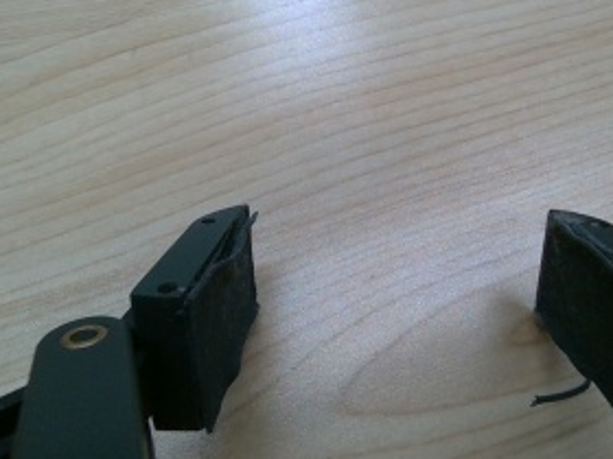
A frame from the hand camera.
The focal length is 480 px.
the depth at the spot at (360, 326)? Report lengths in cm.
10.6
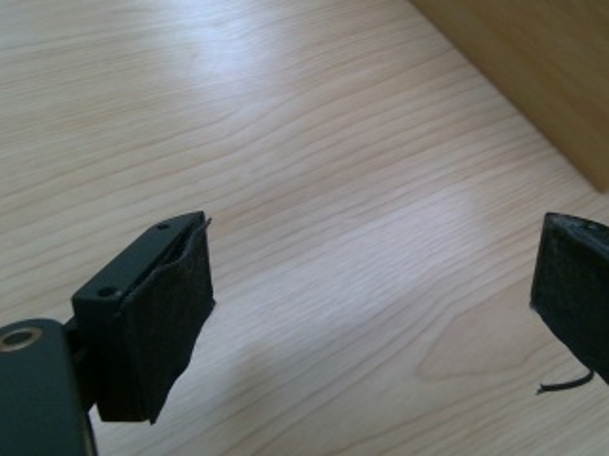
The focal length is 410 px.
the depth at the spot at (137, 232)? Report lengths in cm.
15.4
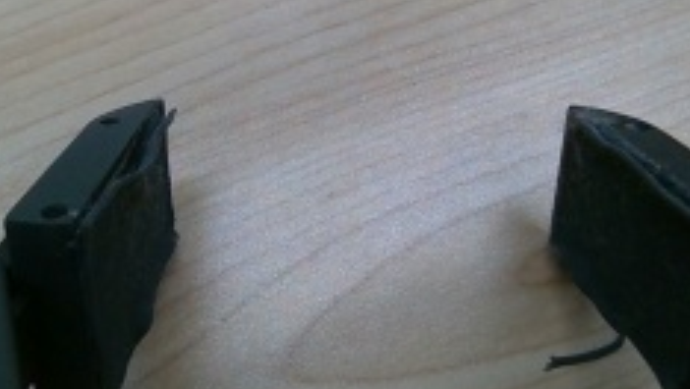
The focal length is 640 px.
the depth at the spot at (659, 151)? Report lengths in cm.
8.0
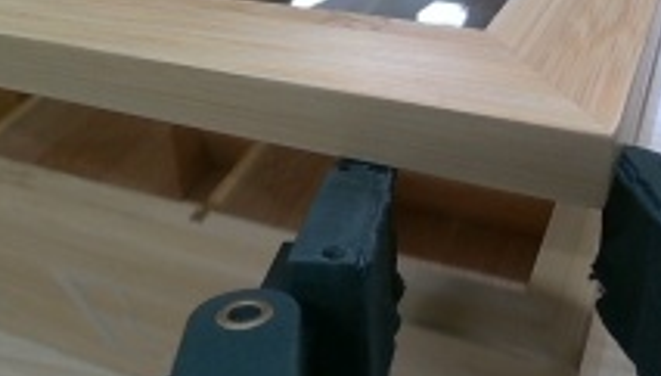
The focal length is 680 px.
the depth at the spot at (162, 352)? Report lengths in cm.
18.6
